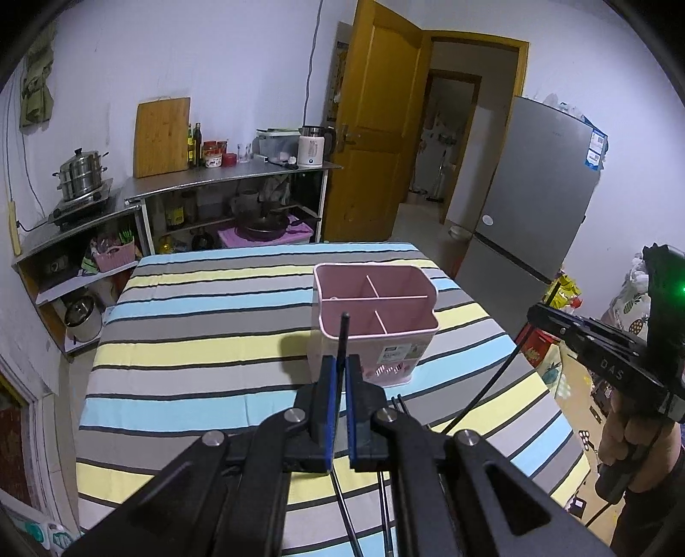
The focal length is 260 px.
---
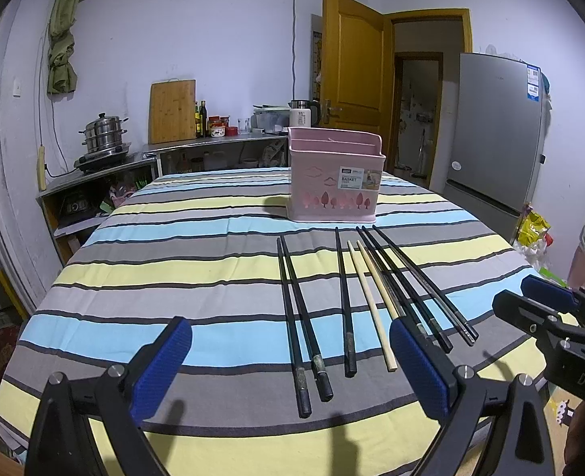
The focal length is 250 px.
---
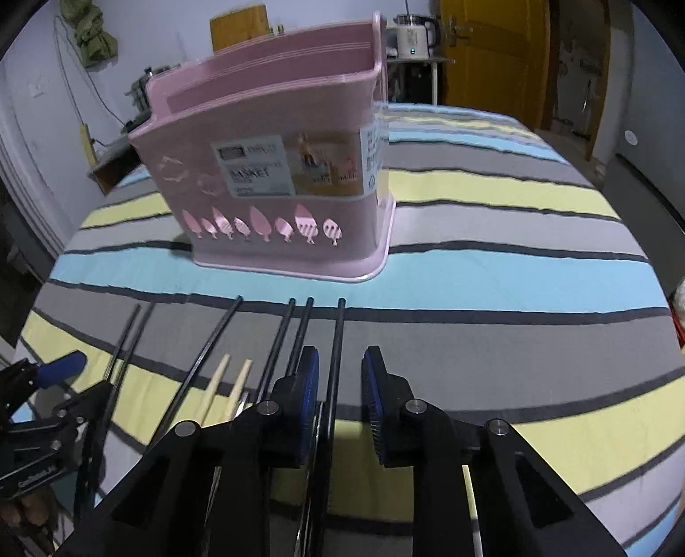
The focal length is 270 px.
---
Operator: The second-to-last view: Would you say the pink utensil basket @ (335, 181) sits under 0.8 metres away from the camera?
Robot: Yep.
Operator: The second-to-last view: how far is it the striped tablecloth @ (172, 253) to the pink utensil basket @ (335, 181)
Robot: Approximately 0.25 metres.
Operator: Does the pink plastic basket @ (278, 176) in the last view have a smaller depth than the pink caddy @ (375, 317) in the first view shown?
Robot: Yep.
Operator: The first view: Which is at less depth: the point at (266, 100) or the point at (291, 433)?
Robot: The point at (291, 433).
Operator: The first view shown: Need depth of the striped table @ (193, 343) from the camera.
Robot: Approximately 0.35 metres.
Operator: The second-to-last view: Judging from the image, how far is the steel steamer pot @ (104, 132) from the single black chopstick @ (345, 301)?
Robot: Approximately 1.44 metres.
